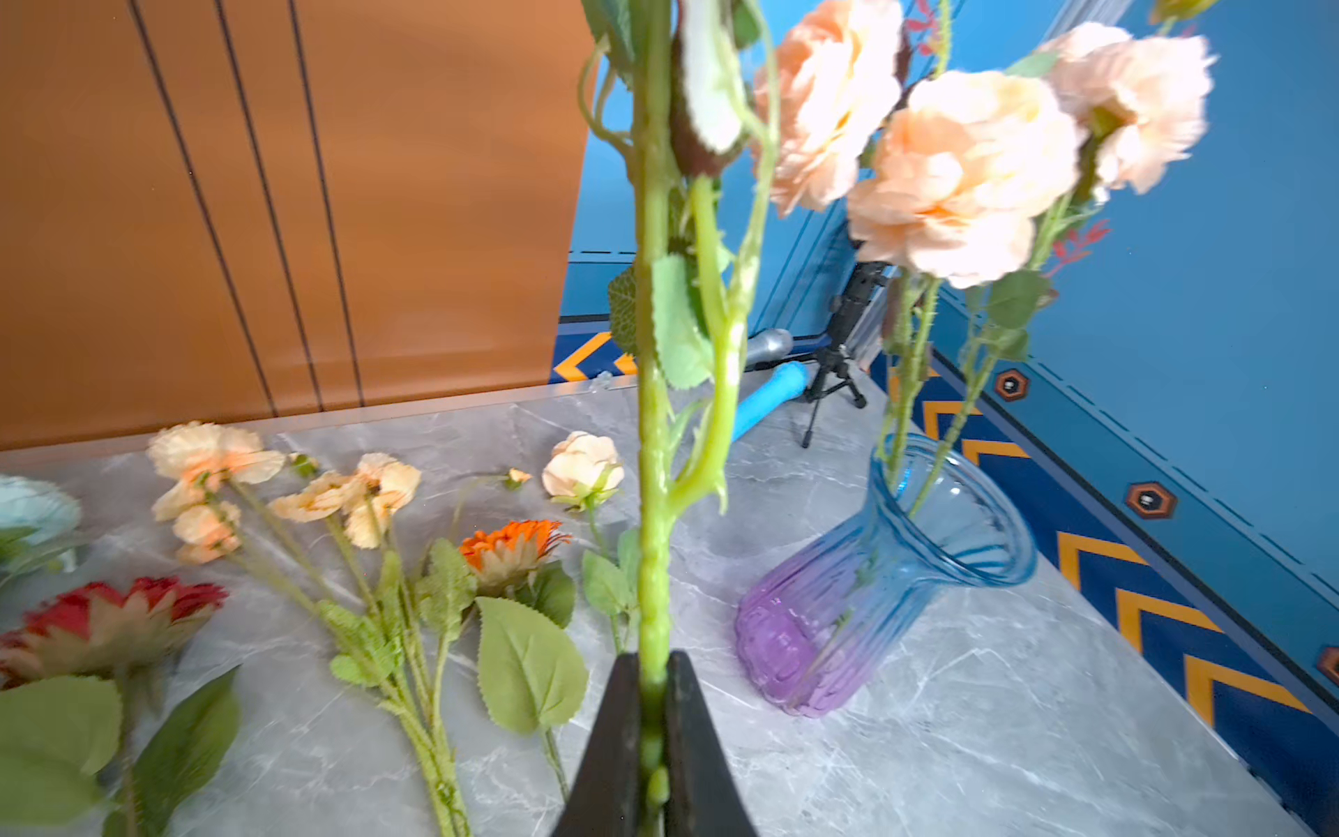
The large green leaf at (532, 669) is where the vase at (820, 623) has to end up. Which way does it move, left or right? Left.
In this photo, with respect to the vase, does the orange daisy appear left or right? Left.
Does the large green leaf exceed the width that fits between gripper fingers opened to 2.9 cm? Yes.
